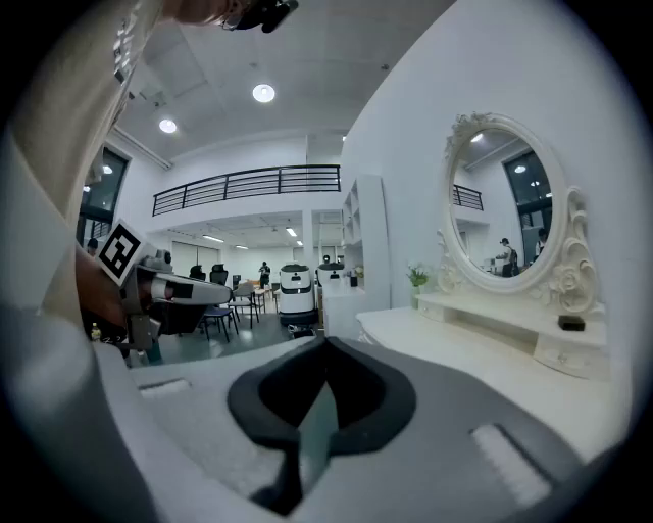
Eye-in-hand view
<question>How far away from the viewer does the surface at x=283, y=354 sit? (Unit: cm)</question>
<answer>7.5 centimeters or so.</answer>
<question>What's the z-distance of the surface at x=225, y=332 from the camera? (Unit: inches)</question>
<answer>Looks like 77.3 inches.</answer>
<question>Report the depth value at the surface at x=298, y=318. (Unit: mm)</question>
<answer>Roughly 2617 millimeters.</answer>
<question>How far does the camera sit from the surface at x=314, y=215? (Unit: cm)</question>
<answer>That's 410.0 centimeters.</answer>
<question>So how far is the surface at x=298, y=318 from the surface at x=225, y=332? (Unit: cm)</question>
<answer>About 121.8 centimeters.</answer>
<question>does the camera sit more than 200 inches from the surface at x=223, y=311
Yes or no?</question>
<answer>No</answer>
